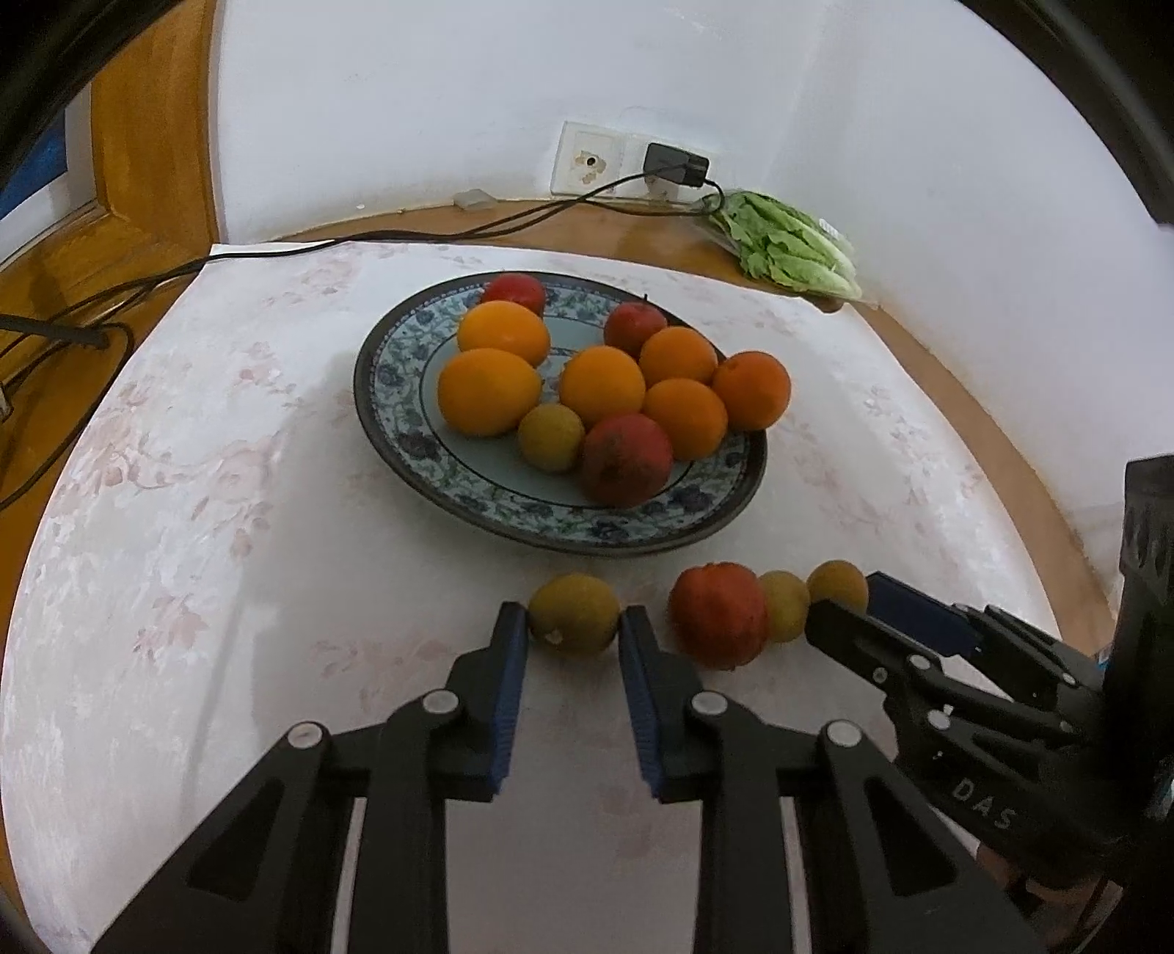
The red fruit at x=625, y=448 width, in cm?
around 3.0 centimeters
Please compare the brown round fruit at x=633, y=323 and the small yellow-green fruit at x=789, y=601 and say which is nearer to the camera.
the small yellow-green fruit
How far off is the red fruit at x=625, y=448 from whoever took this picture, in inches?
around 5.5 inches
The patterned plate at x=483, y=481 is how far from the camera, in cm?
around 15.1 centimeters
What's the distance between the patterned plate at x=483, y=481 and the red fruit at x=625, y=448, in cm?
around 4.9 centimeters
